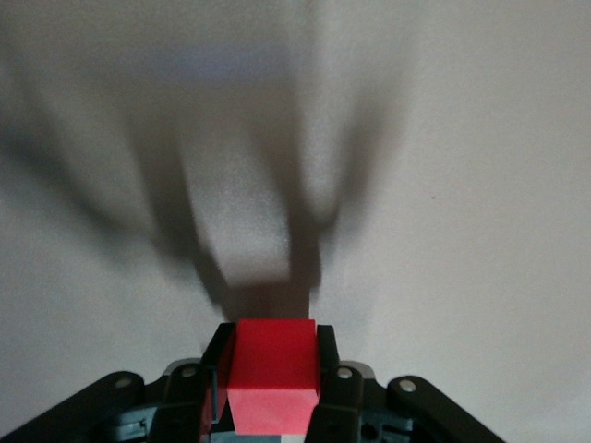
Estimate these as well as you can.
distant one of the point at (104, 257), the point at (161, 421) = point at (104, 257)
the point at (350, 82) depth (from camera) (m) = 0.113
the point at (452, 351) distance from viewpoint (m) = 0.212
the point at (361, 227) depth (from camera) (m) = 0.149
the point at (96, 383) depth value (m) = 0.110
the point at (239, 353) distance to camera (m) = 0.141
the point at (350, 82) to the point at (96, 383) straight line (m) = 0.123
